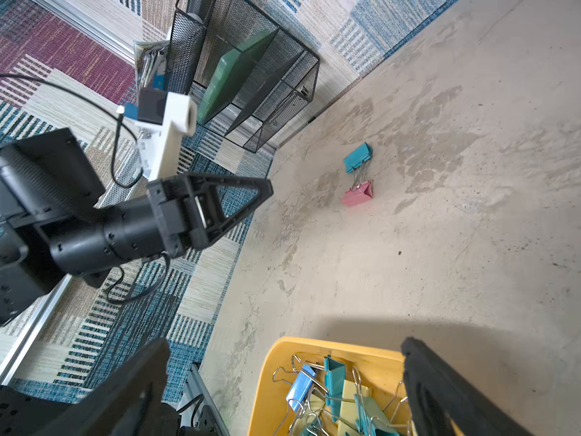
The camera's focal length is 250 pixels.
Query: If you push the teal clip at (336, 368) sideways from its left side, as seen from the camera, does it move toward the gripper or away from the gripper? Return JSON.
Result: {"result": "away from the gripper"}
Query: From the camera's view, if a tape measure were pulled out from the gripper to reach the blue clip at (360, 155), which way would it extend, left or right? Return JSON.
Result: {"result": "right"}
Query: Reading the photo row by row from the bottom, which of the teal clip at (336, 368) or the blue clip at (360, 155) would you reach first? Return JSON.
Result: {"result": "the teal clip"}
